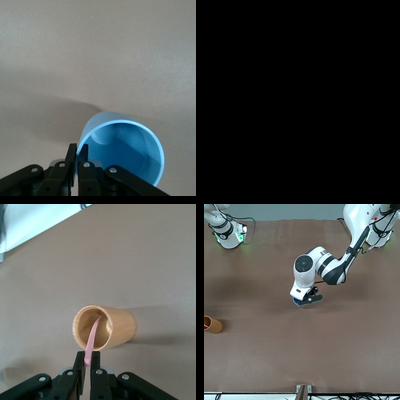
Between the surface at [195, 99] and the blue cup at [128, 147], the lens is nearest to the blue cup at [128, 147].
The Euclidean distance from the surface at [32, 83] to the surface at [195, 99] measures 26.1 cm.
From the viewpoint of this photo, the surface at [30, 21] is 23.5 cm away.
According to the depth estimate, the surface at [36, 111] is 25.5 cm from the camera.
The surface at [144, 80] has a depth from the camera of 25.2 cm.
